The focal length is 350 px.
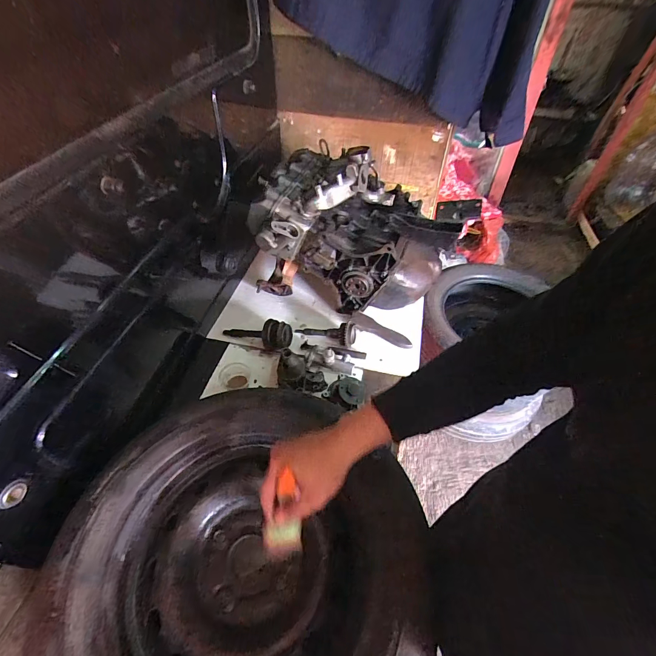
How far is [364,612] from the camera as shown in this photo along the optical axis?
46.8cm

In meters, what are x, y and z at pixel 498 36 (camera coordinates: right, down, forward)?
(0.403, -0.689, 0.832)

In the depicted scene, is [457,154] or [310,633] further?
[457,154]

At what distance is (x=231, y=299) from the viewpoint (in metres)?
1.018

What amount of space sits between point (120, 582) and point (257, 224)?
68.9 cm

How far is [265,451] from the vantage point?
618 mm

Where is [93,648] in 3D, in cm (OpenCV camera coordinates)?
(-28.3, 38.6, 42.4)

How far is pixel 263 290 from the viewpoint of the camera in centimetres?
101.5

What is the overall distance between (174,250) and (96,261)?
285 millimetres

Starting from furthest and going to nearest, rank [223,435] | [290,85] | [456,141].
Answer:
[456,141], [290,85], [223,435]

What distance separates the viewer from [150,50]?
0.885 metres

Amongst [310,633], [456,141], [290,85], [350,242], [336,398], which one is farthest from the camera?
[456,141]

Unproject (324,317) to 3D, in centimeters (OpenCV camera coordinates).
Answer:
(-1.1, -2.8, 98.7)

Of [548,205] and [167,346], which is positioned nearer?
[167,346]

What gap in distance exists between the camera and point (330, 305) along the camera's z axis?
1.008 meters

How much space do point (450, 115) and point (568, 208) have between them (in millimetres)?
1649

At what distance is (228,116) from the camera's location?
1.123 m

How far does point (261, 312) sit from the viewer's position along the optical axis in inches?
39.64

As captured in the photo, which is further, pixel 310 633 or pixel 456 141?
pixel 456 141

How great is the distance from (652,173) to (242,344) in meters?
2.196

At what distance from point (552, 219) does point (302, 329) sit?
6.670 feet

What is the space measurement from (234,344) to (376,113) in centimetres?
75.5

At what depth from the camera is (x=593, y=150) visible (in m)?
2.106
